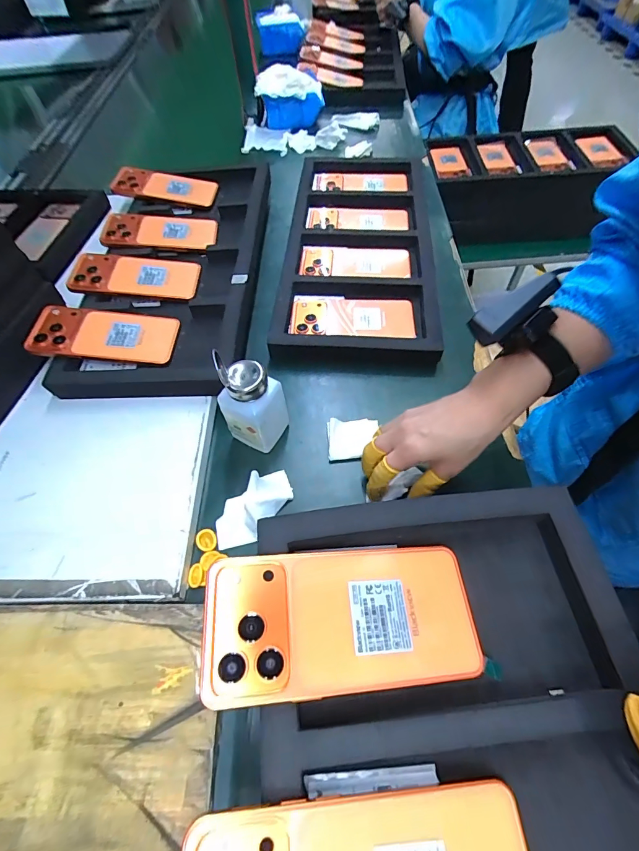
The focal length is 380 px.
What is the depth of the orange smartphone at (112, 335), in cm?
47.5
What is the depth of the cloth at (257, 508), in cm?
39.2
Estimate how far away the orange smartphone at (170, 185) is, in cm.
65.1
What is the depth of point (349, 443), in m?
0.43
